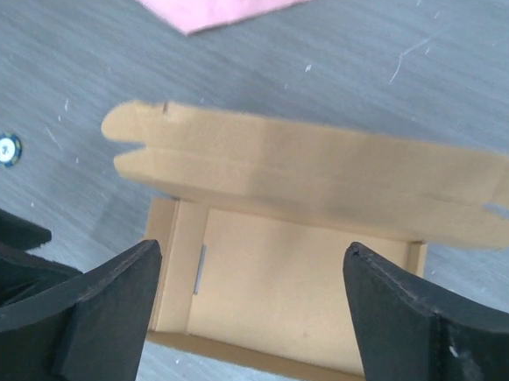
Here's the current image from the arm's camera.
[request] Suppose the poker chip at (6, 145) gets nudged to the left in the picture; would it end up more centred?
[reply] no
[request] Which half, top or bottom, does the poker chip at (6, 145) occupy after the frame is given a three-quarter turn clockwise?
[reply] bottom
